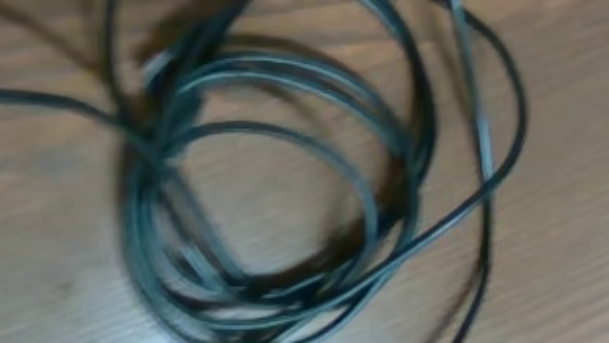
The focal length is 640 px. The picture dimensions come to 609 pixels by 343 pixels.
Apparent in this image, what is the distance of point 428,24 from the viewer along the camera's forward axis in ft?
0.97

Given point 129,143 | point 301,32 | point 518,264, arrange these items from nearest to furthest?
point 129,143 → point 301,32 → point 518,264

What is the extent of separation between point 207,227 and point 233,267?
2.0cm

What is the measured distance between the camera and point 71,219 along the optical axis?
248 mm

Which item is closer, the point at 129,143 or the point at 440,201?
the point at 129,143

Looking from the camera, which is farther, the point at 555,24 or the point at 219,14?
the point at 555,24

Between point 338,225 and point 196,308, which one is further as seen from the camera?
point 338,225

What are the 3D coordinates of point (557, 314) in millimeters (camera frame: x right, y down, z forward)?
(130, 74, 317)

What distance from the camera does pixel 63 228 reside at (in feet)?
0.81

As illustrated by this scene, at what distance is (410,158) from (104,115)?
12.9 centimetres

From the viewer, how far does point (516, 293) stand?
30.9cm

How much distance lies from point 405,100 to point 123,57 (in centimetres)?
12.3

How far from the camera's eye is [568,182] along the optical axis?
0.32 m

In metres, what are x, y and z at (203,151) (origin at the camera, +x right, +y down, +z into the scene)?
(-0.041, -0.008, 0.264)

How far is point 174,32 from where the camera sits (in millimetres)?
261

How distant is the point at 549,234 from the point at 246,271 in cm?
15.6

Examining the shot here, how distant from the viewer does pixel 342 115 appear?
283 mm

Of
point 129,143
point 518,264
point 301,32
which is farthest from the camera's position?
point 518,264

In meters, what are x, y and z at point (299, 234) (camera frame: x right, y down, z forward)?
(-0.002, 0.028, 0.276)

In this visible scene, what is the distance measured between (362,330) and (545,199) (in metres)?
0.12

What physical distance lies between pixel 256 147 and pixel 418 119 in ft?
0.25

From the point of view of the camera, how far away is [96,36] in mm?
252

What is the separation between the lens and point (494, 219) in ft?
1.00
